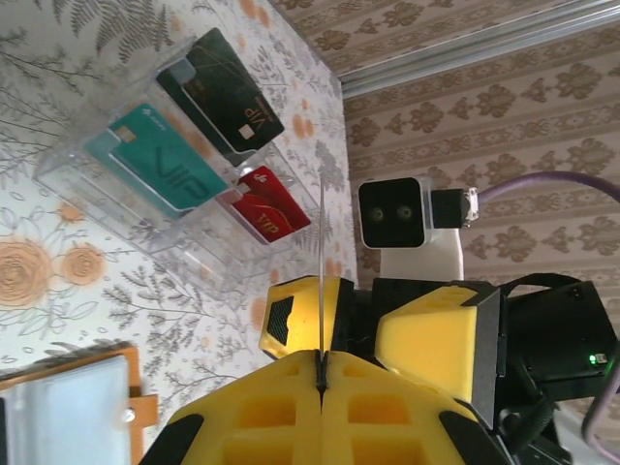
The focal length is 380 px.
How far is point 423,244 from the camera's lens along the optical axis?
0.215 metres

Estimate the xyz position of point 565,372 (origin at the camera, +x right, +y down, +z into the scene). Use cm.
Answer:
(15.4, 8.5, 22.8)

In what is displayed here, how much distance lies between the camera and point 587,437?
277 mm

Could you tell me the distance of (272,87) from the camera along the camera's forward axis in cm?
53.4

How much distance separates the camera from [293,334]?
7.00 inches

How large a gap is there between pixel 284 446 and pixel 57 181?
266 millimetres

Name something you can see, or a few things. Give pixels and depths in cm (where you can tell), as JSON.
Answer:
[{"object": "black card", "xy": [220, 92], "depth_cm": 27.3}, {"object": "red card", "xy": [266, 205], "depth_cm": 34.4}, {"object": "teal card", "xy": [160, 165], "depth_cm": 27.1}, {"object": "clear tray", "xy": [184, 247]}]

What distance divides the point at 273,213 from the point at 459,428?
306 mm

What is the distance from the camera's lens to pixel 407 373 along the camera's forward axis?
5.26 inches

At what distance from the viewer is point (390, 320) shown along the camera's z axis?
0.138 m

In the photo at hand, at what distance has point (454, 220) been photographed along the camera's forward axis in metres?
0.212

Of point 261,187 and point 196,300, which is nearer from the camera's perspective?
point 261,187

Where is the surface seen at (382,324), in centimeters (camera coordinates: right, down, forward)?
(2.5, 3.3, 13.8)

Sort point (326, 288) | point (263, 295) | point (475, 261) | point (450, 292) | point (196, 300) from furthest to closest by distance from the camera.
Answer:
point (475, 261)
point (263, 295)
point (196, 300)
point (326, 288)
point (450, 292)

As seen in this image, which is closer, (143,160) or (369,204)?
(369,204)

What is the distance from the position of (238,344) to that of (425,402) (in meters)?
0.364

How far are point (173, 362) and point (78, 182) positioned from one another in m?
0.165

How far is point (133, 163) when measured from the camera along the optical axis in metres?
0.263
